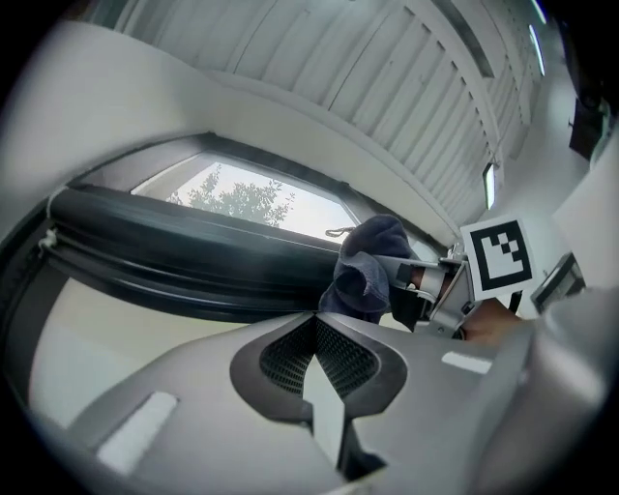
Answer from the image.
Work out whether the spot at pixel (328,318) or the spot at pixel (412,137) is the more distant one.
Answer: the spot at pixel (412,137)
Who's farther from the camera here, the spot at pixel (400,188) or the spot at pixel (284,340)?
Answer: the spot at pixel (400,188)
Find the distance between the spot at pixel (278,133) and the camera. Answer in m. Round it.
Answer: 0.74 m
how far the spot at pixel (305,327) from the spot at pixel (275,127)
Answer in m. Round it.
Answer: 0.98 m
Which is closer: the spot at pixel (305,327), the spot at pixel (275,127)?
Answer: the spot at pixel (305,327)
